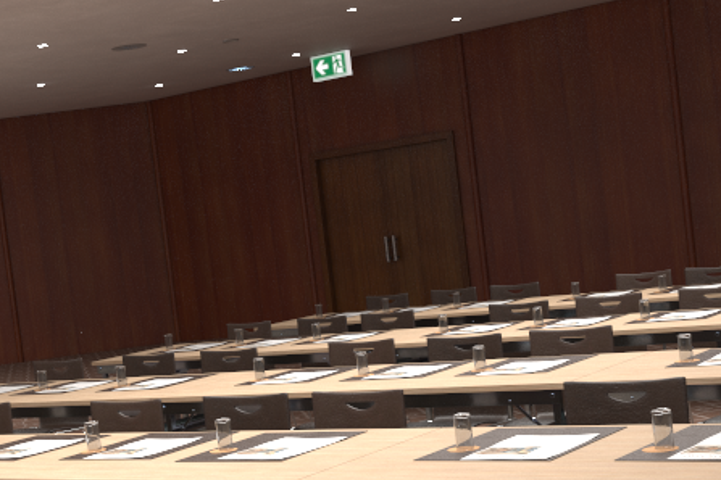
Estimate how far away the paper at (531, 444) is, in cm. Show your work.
Endpoints: (464, 460), (599, 435)
True size ≈ 42.8 cm
Size in pixels = sqrt((599 - 464)^2 + (460 - 435)^2) = 137 px
Focal length ≈ 1430 px
Depth = focal length * true size / size in pixels = 1430 * 42.8 / 137 = 446.7 cm
